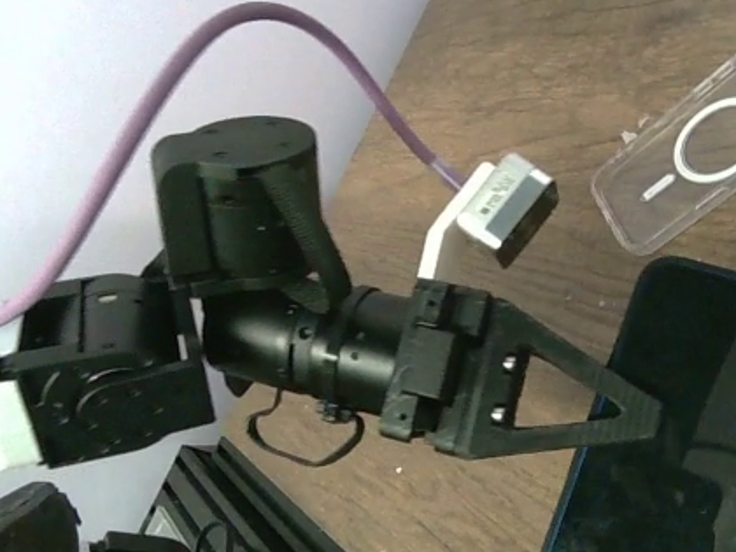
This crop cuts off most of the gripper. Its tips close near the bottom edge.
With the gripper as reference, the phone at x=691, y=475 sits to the right.
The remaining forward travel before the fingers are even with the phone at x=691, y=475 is 5.4 inches.
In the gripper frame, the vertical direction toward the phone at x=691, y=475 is down.
